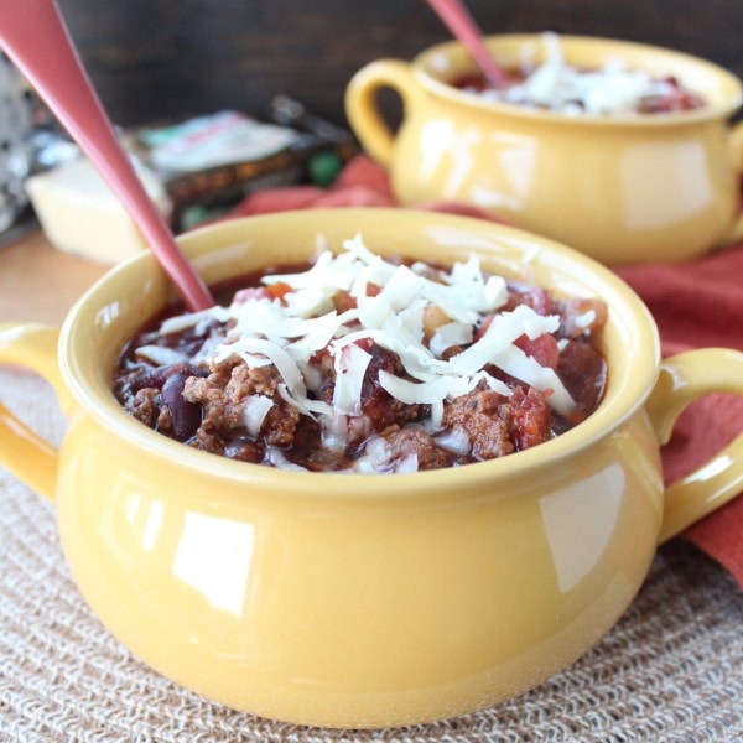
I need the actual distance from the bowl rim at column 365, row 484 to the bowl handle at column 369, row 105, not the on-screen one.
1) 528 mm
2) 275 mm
2
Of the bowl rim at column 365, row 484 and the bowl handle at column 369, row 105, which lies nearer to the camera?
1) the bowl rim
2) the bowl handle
1
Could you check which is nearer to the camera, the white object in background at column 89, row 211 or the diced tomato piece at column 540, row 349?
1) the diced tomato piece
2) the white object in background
1
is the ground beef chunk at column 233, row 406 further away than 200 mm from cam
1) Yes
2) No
1
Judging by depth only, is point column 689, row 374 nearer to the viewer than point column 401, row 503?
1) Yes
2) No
2
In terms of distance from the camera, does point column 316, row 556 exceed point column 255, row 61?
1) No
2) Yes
1
